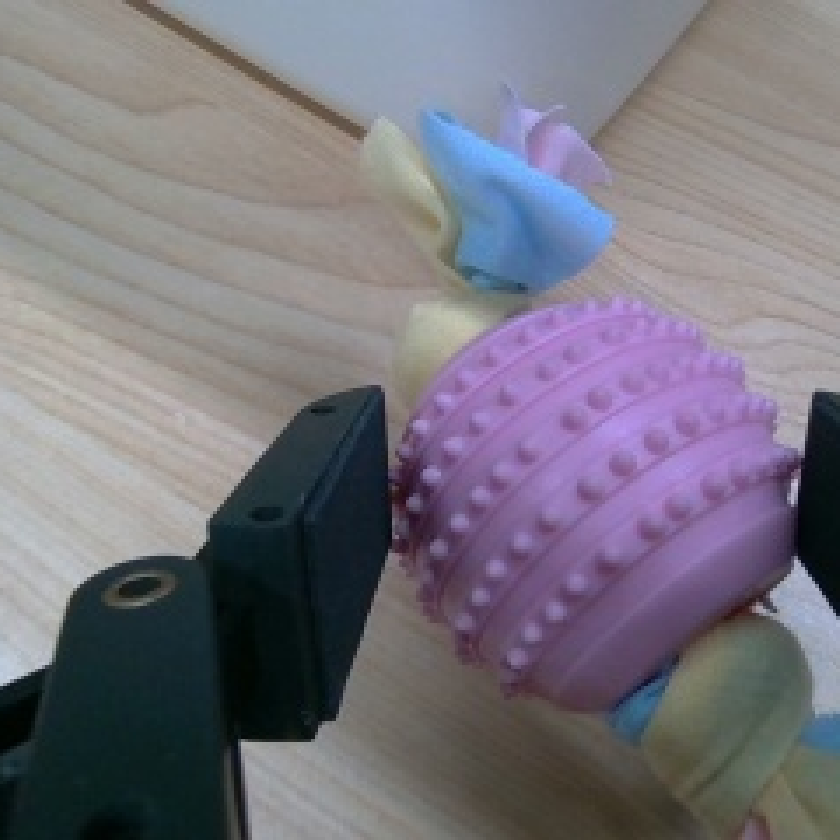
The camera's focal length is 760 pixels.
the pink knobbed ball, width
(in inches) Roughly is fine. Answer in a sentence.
The pink knobbed ball is roughly 2 in across.

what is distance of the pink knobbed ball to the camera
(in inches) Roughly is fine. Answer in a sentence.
The pink knobbed ball has a depth from the camera of 3 in.

